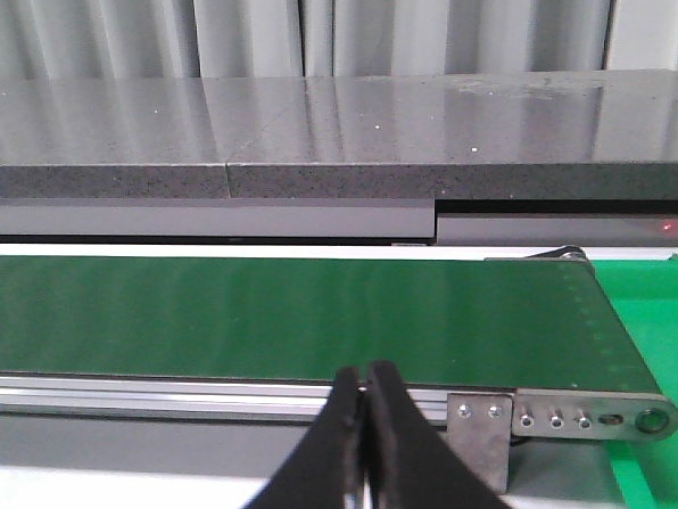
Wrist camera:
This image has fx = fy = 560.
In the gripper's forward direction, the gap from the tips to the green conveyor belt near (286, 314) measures 23 centimeters.
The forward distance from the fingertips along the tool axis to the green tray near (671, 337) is 29 centimeters.
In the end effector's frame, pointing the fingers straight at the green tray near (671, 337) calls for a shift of 24 centimeters right and 14 centimeters down.
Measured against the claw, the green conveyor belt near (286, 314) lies left.
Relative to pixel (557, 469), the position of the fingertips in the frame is higher.
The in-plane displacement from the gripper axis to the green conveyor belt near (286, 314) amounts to 5 centimeters left and 9 centimeters down.
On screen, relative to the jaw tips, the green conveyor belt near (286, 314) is higher.
